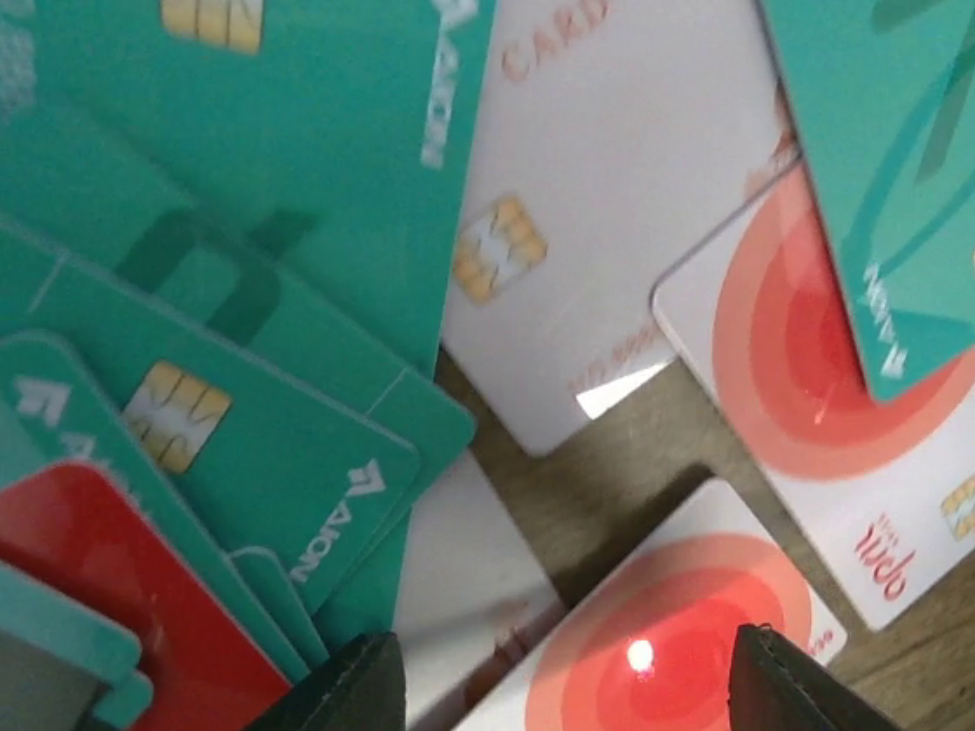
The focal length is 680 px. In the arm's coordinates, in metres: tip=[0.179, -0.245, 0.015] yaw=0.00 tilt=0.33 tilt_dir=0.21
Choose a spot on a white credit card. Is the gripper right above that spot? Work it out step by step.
White credit card: pixel (477, 599)
Where the gripper would land: (547, 628)
Error right in the picture ≈ -0.010 m
Error up in the picture ≈ 0.008 m
Picture right, in the arm's axes = (cos(yaw), sin(yaw)) = (cos(0.00), sin(0.00)) = (1.000, 0.000)
Picture up, in the arm's axes = (-sin(yaw), cos(yaw)) = (0.000, 1.000)
Move = error right × picture right + error up × picture up = -0.010 × (1.000, 0.000) + 0.008 × (0.000, 1.000) = (-0.010, 0.008) m
Goal = tip + move = (0.179, -0.245) + (-0.010, 0.008) = (0.169, -0.237) m
Distance to move = √((-0.010)² + 0.008²) = 0.013 m
Lined up (within 0.02 m)? 0.013 < 0.02, so yes
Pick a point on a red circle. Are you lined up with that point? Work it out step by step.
Red circle: pixel (794, 399)
Where the gripper would land: (547, 628)
Error right in the picture ≈ 0.039 m
Error up in the picture ≈ 0.033 m
Picture right, in the arm's axes = (cos(yaw), sin(yaw)) = (cos(0.00), sin(0.00)) = (1.000, 0.000)
Picture up, in the arm's axes = (-sin(yaw), cos(yaw)) = (0.000, 1.000)
Move = error right × picture right + error up × picture up = 0.039 × (1.000, 0.000) + 0.033 × (0.000, 1.000) = (0.039, 0.033) m
Goal = tip + move = (0.179, -0.245) + (0.039, 0.033) = (0.218, -0.212) m
Distance to move = √(0.039² + 0.033²) = 0.051 m
Lined up (within 0.02 m)? 0.051 ≥ 0.02, so no
